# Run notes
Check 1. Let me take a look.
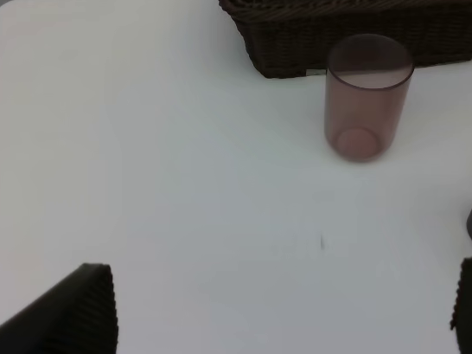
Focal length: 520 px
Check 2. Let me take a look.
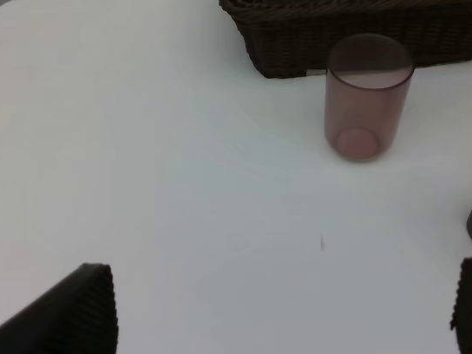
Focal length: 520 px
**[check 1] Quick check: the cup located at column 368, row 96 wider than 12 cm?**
No

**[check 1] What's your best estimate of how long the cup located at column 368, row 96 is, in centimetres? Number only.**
11.3

